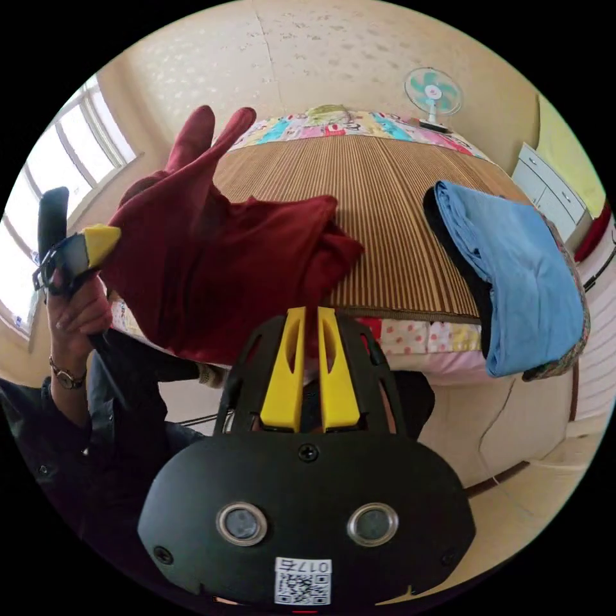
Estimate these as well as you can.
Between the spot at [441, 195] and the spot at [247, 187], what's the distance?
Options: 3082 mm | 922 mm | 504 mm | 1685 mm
504 mm
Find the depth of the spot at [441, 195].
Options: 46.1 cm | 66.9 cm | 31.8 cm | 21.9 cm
21.9 cm
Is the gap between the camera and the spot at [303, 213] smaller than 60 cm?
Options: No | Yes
Yes
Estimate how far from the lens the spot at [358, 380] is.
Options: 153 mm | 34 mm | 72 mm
72 mm
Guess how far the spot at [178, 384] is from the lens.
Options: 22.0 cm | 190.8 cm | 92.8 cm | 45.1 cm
92.8 cm
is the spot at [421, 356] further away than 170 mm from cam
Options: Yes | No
Yes
